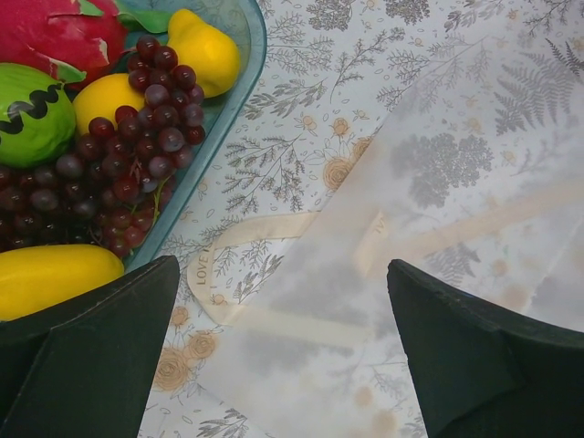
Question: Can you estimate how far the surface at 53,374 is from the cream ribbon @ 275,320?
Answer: About 32.9 centimetres.

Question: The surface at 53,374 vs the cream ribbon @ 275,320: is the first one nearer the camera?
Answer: Yep.

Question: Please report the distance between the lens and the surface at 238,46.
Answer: About 34.3 centimetres.

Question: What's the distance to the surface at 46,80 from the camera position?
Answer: About 28.0 centimetres.

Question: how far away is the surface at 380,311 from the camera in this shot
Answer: About 40.2 centimetres.

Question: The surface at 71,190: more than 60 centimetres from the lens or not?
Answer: Nope.

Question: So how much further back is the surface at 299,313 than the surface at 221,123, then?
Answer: About 8.4 centimetres.

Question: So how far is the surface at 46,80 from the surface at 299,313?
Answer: About 31.5 centimetres.

